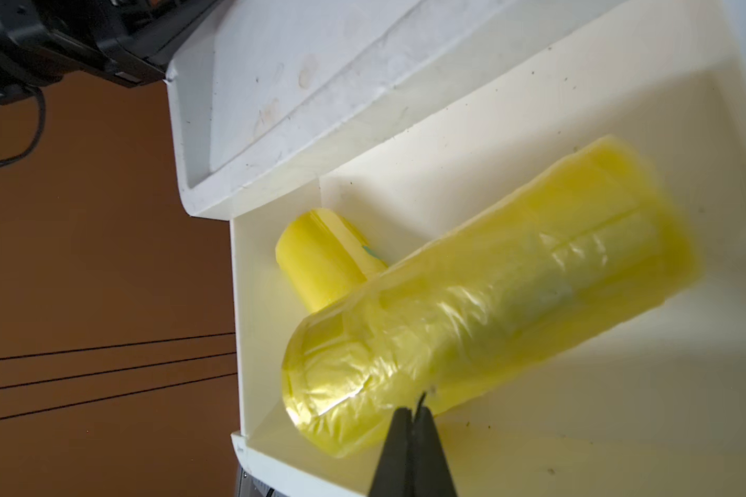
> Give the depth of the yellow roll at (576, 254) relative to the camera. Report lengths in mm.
97 millimetres
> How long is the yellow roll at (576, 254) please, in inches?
5.3 inches
